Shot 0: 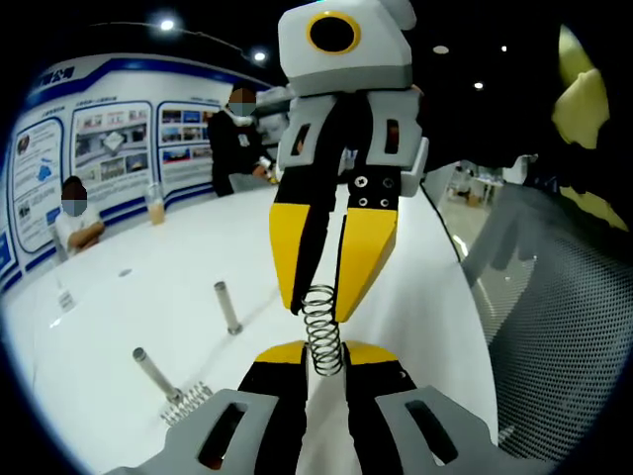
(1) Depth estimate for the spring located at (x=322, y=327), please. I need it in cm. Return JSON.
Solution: {"estimate_cm": 8.7}
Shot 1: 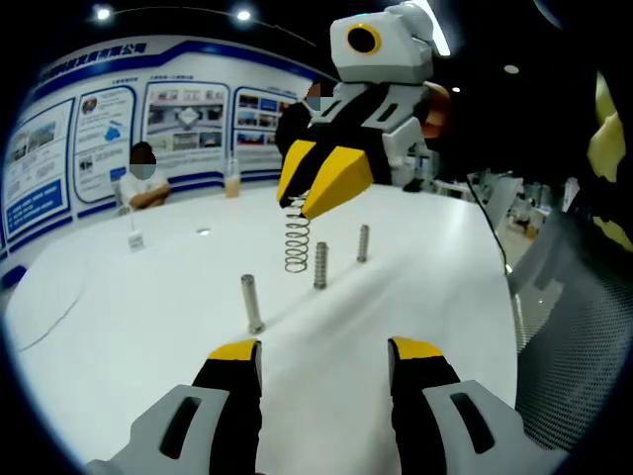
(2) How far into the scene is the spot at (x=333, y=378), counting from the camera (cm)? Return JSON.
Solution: {"estimate_cm": 13.8}
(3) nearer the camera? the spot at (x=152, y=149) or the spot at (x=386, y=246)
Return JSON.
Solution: {"estimate": "spot at (x=386, y=246)"}
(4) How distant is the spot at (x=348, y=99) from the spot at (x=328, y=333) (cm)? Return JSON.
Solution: {"estimate_cm": 20.6}
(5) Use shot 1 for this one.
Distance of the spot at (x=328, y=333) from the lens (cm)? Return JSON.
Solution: {"estimate_cm": 18.6}
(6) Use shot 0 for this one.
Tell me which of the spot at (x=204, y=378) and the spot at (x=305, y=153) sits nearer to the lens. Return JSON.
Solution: {"estimate": "spot at (x=305, y=153)"}
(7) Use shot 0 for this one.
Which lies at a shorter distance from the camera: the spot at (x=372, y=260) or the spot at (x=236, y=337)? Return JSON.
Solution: {"estimate": "spot at (x=372, y=260)"}
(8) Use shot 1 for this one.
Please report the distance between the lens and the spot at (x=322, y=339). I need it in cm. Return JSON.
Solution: {"estimate_cm": 17.9}
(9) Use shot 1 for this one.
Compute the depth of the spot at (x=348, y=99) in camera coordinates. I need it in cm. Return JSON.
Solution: {"estimate_cm": 13.8}
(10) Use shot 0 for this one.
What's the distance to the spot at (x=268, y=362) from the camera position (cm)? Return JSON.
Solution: {"estimate_cm": 8.0}
